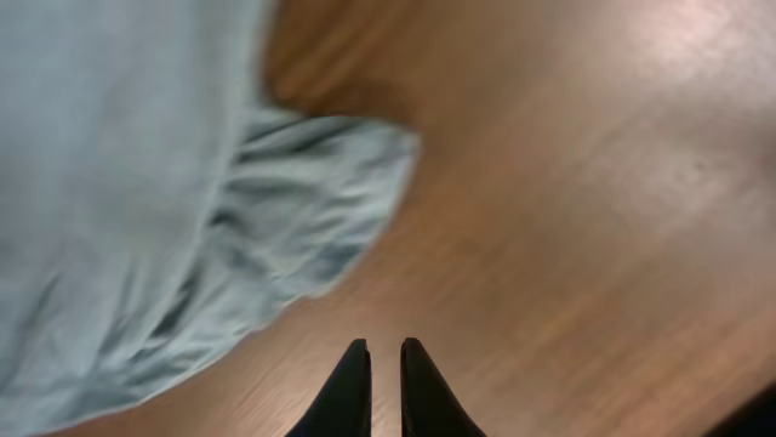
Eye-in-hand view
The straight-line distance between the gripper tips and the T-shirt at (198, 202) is 12.9 cm.
